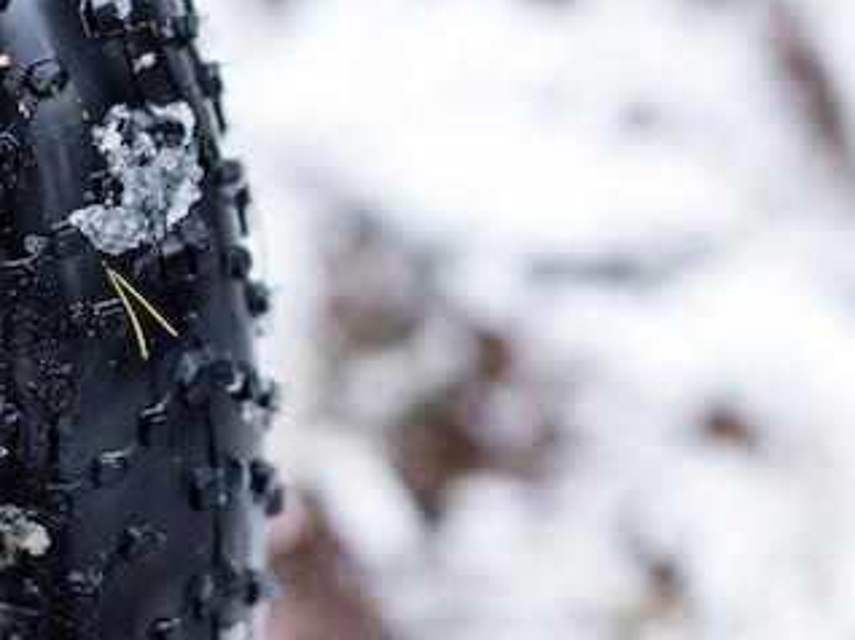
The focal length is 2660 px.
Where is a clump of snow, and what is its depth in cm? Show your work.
Location: (143, 176)
Opposite edges: (114, 254), (170, 103)
Apparent size = √((170 - 114)² + (254 - 103)²) = 161 px
True size ≈ 4.2 cm
Distance from the camera = focal length · true size / apparent size = 2660 · 4.2 / 161 = 69.4 cm
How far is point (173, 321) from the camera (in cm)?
72.0
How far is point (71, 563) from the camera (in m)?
0.725
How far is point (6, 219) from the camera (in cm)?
68.6
